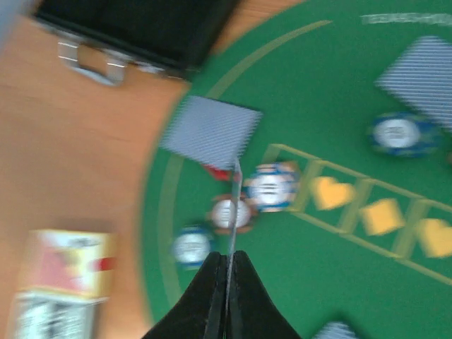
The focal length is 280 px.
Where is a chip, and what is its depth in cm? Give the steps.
Location: (407, 134)
Edges: (404, 112), (404, 156)
Apparent size = 156 - 112 = 44 px
Actual size ≈ 4.0 cm
Depth = focal length * actual size / apparent size = 280 * 4.0 / 44 = 25.5 cm
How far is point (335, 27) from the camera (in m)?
0.291
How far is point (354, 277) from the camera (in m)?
0.233
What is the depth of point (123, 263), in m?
0.303
